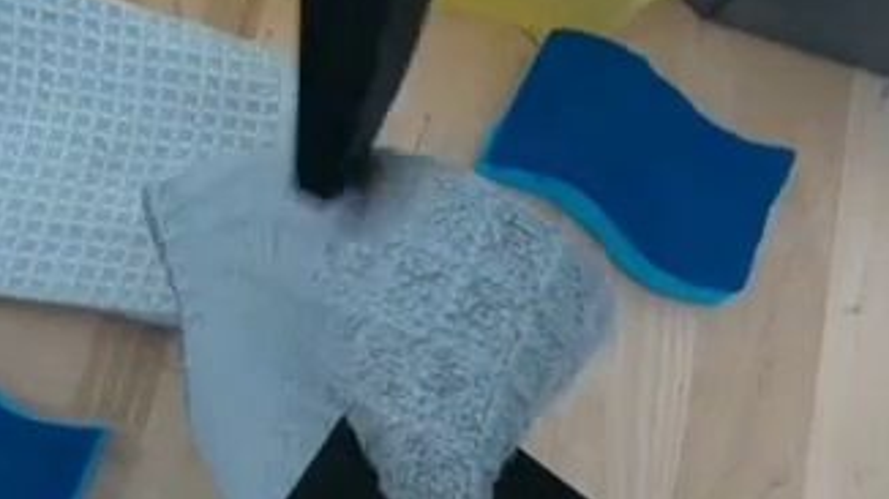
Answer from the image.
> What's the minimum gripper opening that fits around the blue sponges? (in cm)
A gripper closing on the blue sponges needs an opening of about 6.3cm.
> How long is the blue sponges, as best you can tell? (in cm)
The maximum extent of the blue sponges is roughly 10.4cm.
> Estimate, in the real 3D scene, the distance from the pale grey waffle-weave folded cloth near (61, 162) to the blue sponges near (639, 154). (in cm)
As the crow flies, the pale grey waffle-weave folded cloth to the blue sponges is 20.5cm.
